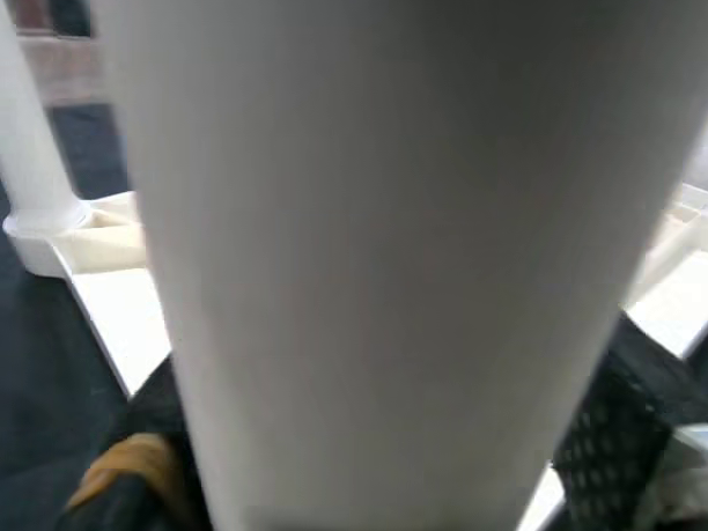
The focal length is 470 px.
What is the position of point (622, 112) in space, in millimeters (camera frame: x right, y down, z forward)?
(37, -21, 63)

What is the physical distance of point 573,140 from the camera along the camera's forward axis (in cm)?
6.4

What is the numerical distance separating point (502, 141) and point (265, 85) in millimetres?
33

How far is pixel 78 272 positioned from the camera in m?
0.291

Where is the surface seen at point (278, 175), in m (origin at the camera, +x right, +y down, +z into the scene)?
(-0.011, -0.013, 0.065)

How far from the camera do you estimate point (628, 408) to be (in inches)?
2.48

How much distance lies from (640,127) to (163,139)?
0.223 feet

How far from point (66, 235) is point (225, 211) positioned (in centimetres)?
27.4

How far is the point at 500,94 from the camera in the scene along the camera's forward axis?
0.061 meters

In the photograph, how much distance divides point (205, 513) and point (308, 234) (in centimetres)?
4.4

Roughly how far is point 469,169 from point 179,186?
42 mm

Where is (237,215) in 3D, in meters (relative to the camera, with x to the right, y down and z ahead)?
(-0.017, -0.007, 0.068)

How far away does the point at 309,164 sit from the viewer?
0.064m

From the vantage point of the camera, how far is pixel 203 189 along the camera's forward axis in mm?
69

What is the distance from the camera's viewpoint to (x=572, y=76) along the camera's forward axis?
0.200 ft

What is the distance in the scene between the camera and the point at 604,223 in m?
0.069

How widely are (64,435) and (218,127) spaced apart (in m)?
0.212

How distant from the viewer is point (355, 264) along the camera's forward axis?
69 mm
